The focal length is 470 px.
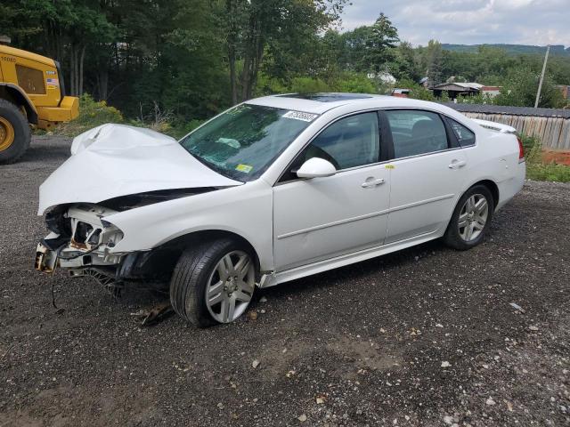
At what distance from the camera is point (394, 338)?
10.9 ft

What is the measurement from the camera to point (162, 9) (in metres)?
24.5

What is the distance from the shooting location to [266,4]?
1014 inches

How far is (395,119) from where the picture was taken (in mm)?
4219

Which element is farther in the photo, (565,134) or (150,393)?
(565,134)

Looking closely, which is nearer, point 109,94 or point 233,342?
point 233,342

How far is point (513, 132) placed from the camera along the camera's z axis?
17.4ft

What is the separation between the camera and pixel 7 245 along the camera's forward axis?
4.79 m

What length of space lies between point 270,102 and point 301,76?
24.8 m

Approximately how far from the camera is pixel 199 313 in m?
3.22

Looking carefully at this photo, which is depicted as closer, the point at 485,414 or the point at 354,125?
the point at 485,414

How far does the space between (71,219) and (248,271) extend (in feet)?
4.23

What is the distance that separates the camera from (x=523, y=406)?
267cm

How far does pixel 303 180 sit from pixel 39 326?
216cm

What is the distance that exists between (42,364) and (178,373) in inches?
33.9

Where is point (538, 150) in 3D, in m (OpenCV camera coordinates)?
(10.33, -2.56, 19.17)

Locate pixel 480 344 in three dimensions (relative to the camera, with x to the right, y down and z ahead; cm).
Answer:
(136, 91, 326)

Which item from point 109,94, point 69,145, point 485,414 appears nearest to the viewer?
point 485,414

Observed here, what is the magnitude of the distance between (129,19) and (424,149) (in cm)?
2310

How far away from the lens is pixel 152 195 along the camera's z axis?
313 cm

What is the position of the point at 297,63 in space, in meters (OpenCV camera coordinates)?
(0.69, -8.62, 27.02)

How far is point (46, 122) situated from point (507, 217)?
8547mm

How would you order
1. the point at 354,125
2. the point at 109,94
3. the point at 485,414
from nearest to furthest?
the point at 485,414, the point at 354,125, the point at 109,94
